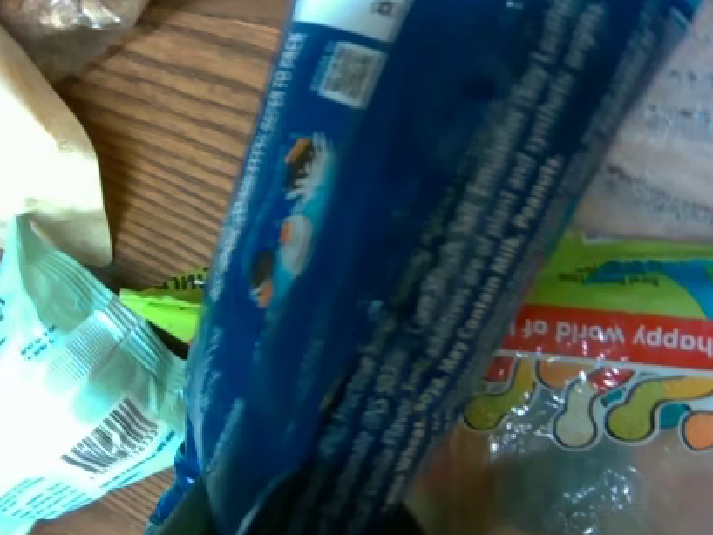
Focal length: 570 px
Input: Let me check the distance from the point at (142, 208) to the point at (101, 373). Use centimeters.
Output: 5 centimeters
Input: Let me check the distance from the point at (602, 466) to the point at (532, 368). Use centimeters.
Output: 2 centimeters
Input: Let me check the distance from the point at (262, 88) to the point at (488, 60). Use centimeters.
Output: 10 centimeters
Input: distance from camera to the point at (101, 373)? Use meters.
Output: 0.14 meters
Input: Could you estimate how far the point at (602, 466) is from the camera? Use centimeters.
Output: 10 centimeters
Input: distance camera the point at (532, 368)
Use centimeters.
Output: 10 centimeters
